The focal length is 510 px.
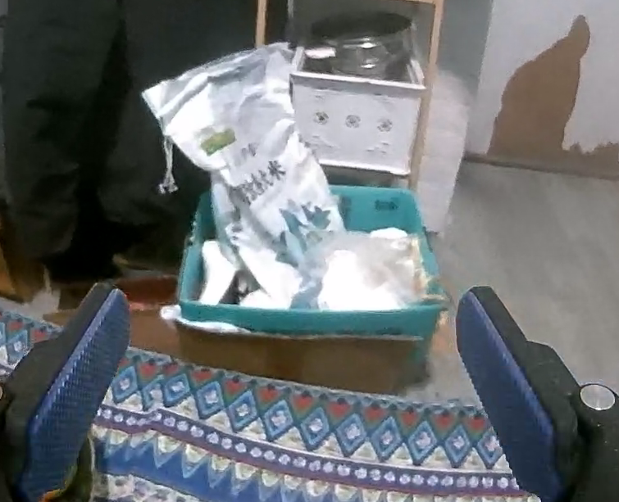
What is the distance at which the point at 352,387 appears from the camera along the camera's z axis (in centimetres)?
75.6

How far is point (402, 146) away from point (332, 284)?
11.49 inches

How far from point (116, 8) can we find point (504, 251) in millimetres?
1149

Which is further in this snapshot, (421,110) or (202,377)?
(421,110)

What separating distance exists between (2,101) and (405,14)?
814 mm

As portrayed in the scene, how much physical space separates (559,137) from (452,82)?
0.79 meters

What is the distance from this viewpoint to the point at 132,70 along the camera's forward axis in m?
0.64

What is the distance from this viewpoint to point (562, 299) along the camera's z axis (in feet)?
3.92

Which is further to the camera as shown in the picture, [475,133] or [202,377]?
[475,133]

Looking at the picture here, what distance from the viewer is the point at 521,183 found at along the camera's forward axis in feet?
5.35

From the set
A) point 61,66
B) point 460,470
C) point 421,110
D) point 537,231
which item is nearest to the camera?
point 460,470

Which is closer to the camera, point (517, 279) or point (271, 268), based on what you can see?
point (271, 268)

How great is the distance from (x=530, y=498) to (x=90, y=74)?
72.4 centimetres

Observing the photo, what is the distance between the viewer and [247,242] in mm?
701

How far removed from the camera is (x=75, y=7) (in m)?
0.55

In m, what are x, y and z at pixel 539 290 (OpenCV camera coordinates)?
(0.590, 0.120, 1.217)

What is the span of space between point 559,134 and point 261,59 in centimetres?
138.5

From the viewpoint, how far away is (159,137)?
2.301 ft

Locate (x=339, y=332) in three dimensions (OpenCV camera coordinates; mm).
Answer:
(40, 109, 664)

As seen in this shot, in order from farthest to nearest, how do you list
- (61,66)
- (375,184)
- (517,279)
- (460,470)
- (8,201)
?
(517,279), (375,184), (8,201), (61,66), (460,470)

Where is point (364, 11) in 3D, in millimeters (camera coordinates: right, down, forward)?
(118, -495, 968)

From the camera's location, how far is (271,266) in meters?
0.70

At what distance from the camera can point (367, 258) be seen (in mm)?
683
